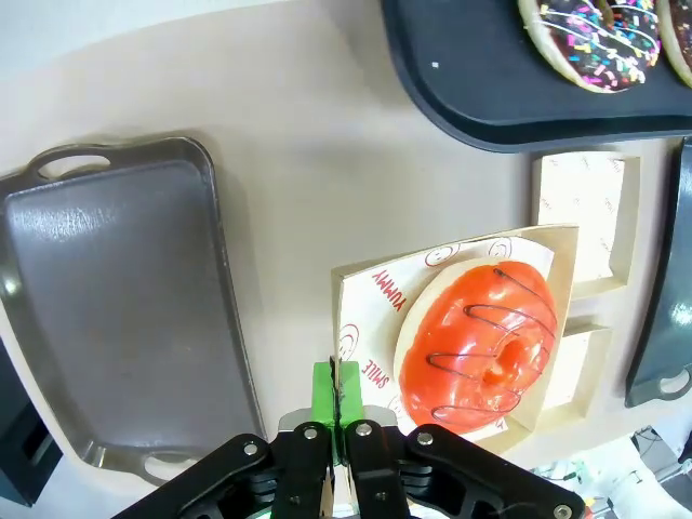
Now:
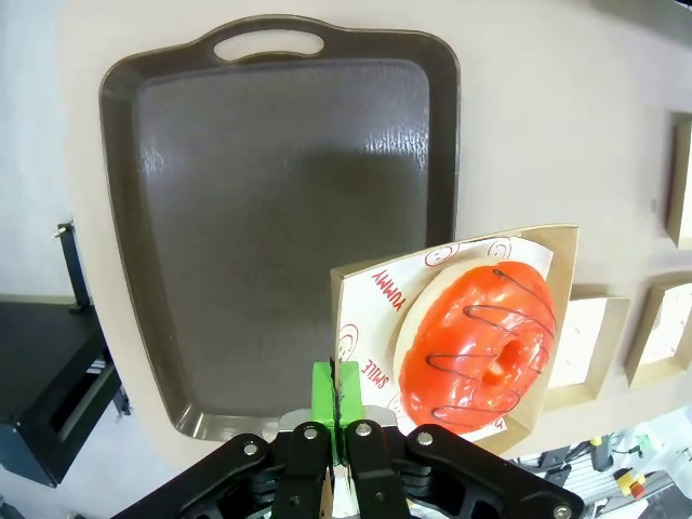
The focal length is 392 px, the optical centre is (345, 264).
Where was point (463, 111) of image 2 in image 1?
[240, 198]
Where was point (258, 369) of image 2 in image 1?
[128, 416]
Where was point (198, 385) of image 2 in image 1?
[92, 426]
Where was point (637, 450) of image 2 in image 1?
[575, 476]
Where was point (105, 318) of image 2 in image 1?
[21, 372]
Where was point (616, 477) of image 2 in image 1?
hidden
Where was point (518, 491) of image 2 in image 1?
on the gripper
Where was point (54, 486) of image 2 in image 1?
[30, 505]
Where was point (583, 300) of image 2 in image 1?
hidden
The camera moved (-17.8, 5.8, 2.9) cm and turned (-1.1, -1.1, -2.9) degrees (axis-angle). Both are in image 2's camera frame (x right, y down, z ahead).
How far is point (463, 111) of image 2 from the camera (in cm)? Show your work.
Same point in image 1: (240, 198)
Lens distortion: too large to triangulate
Depth by eye ≈ 29.7 cm
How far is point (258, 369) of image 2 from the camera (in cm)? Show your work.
Same point in image 1: (128, 416)
Lens distortion: too large to triangulate
Depth by eye ≈ 38.2 cm
